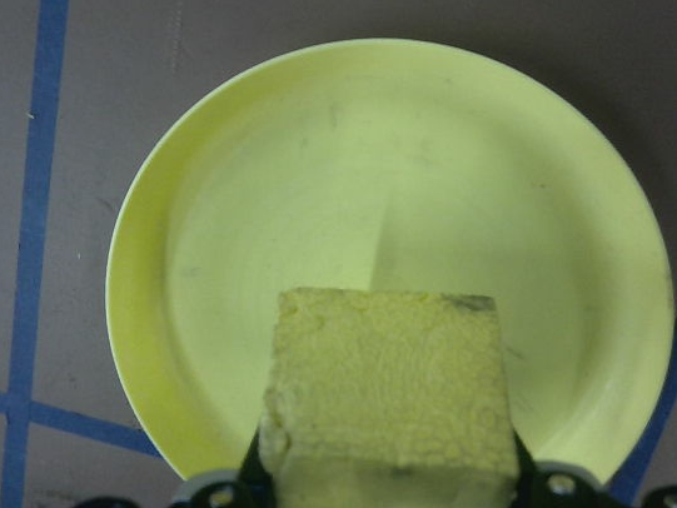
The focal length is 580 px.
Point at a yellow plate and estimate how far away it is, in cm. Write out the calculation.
Position in the image: (359, 163)
Edge pixels: (111, 255), (667, 262)
Apparent span = √((667 − 111)² + (262 − 255)²) = 556 px
True span ≈ 17.7 cm
Distance = focal length × true span / apparent span = 580 × 17.7 / 556 = 18.5 cm
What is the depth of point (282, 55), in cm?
19.2
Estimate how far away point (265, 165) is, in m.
0.198
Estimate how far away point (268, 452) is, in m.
0.124
